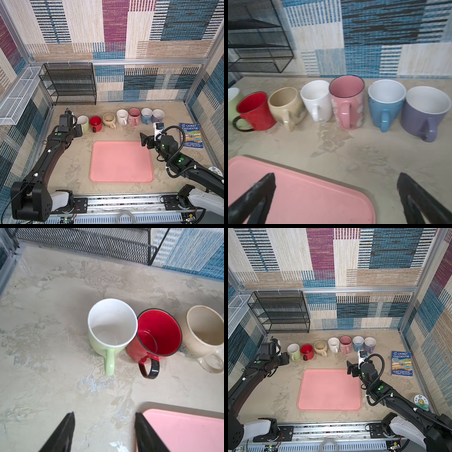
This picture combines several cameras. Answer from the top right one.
| lateral and vertical fingertip move to the pink tray at (295, 193) (millimetres; positive means left and down) | (85, 182) |
| the pink tray at (295, 193) along-axis offset from the jaw tips (millimetres) | 104 |
